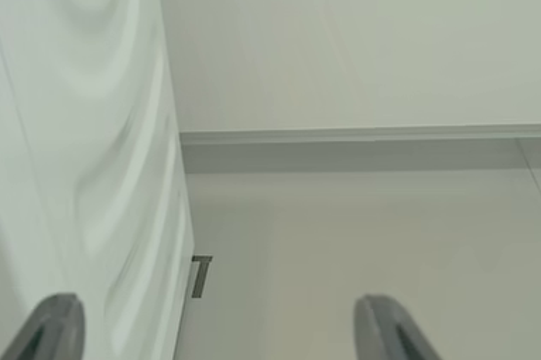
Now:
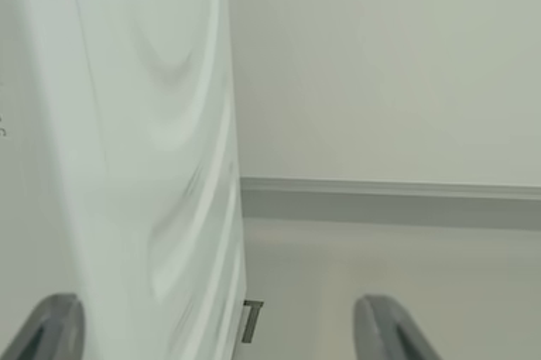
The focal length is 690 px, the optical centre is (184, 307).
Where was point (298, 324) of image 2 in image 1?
[247, 276]
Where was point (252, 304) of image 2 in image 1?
[200, 259]
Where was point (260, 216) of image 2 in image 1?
[203, 171]
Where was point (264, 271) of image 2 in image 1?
[211, 226]
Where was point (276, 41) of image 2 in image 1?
out of view
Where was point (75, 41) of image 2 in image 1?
out of view
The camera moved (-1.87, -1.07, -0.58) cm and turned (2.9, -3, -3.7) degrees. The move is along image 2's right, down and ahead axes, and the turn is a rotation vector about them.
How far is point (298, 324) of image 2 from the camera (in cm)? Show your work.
Match in image 1: (247, 276)
Lens distortion: small
Corrected for the turn = (247, 276) rotated by (-2.9, 3, 3.7) degrees = (284, 316)
Shift in x = 284 − 298 = -14 px
Pixels from centre = 284 − 184 = 100 px
Depth = (focal length × move right − pixels from centre × move ahead) / shift = (690 × (-1.87) − 100 × (-0.58)) / (-14) = (-1290.3 − (-58)) / (-14) = -1232.3 / (-14) = 88.0 cm
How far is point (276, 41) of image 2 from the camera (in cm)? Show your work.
Match in image 1: out of view, so can't triangulate
Depth by eye ≈ 89.9 cm
